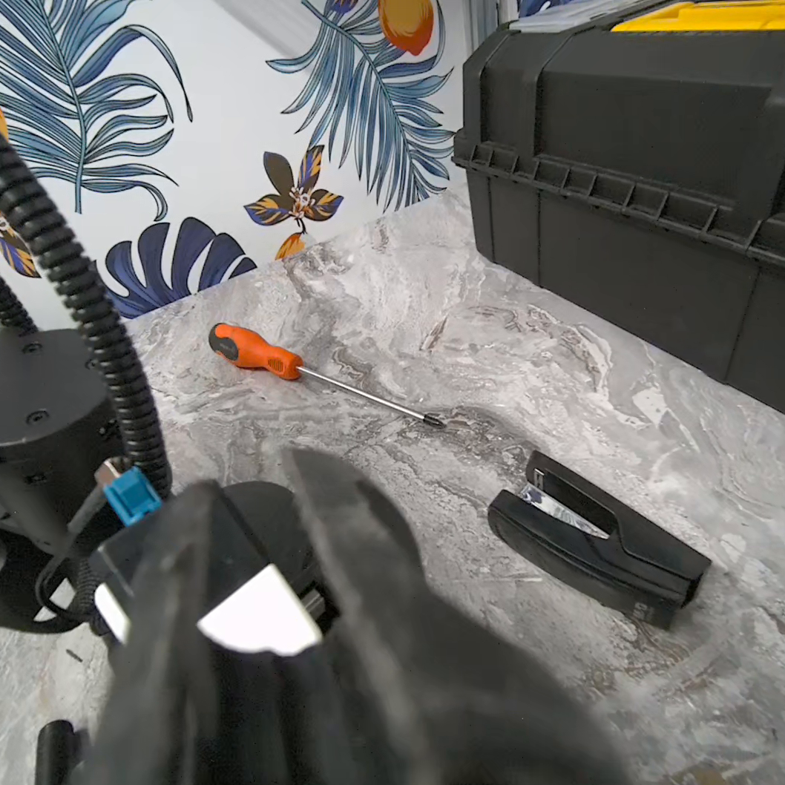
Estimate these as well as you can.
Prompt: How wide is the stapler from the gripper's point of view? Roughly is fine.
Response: 5 cm

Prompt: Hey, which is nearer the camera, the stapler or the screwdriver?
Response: the stapler

